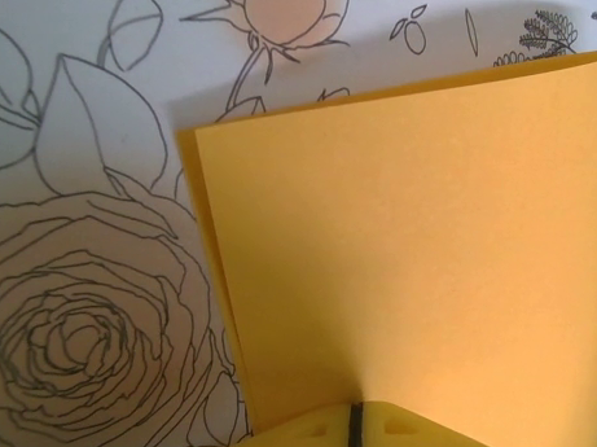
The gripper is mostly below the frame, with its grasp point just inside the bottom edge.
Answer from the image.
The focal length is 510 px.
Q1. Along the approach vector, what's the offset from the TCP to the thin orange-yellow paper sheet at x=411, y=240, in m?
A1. 0.009 m.

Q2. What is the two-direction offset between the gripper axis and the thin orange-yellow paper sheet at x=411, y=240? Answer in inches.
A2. Right: 0.4 in, then up: 1.3 in.

